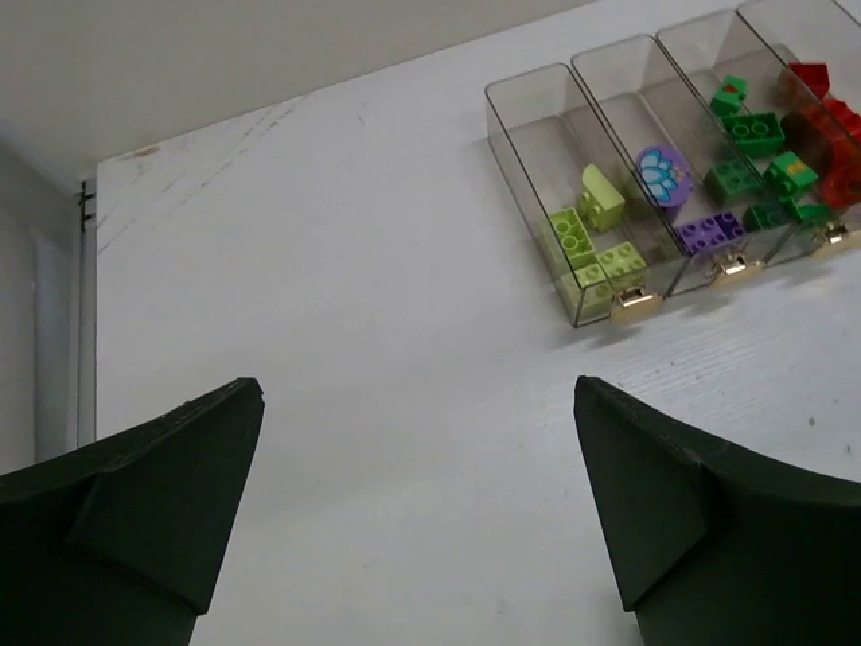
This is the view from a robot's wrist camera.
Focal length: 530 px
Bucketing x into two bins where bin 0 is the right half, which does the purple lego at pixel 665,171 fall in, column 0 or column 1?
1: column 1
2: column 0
2: column 0
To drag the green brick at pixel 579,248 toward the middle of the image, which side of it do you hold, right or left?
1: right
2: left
2: left
